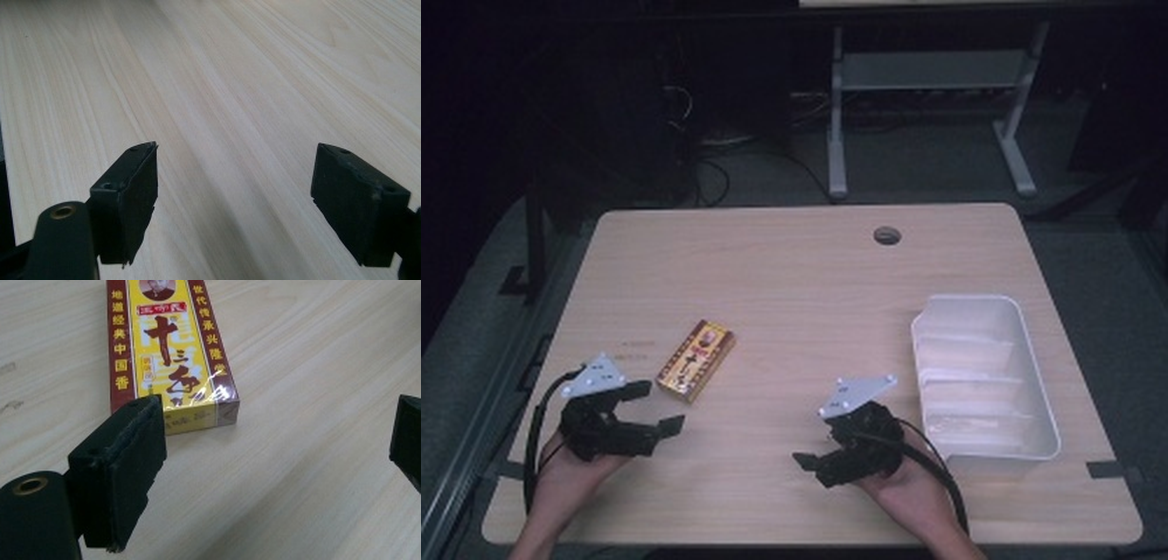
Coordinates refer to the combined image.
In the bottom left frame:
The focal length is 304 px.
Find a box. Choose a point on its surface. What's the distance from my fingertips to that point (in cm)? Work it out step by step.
Where the fingertips would meet: pixel (278, 412), depth ≈ 11.4 cm
Box: pixel (169, 343), depth ≈ 16.0 cm
Forward = object depth − fingertip depth = 16.0 − 11.4 = 4.6 cm
Right of the fingertips ≈ -5.4 cm
Down from the fingertips ≈ -3.4 cm
Distance = √(forward² + right² + down²) = √(4.6² + (-5.4)² + (-3.4)²) = 7.9 cm
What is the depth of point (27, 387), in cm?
16.5
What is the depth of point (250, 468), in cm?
15.6
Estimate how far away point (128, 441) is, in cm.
7.1
